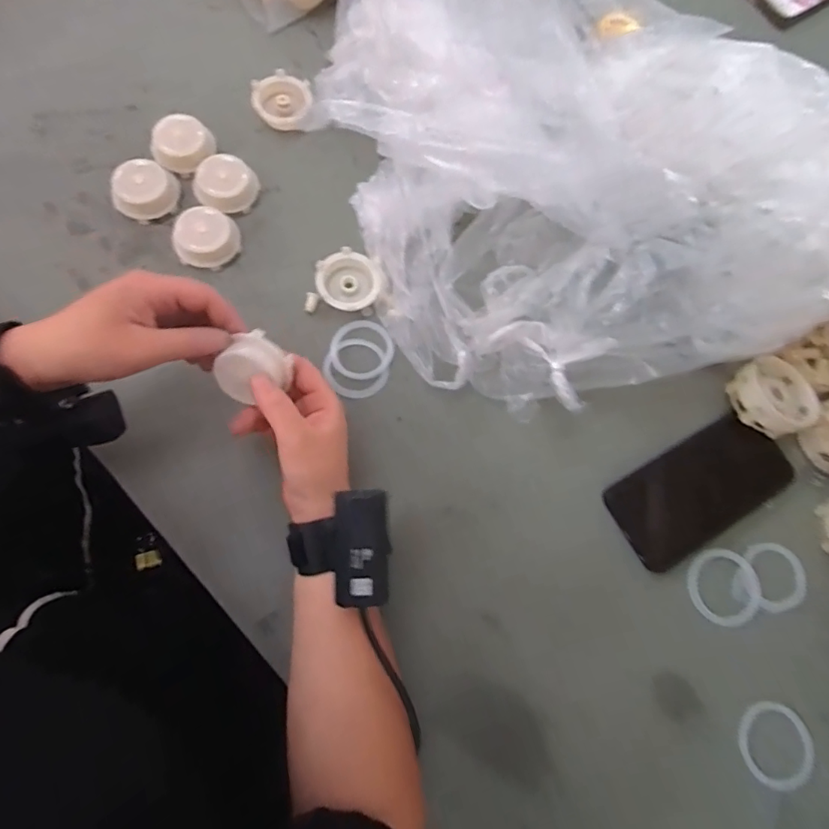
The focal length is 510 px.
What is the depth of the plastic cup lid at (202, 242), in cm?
43.6
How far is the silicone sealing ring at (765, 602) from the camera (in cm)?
42.6
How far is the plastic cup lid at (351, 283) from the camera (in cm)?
44.5
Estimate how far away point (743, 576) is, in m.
0.416
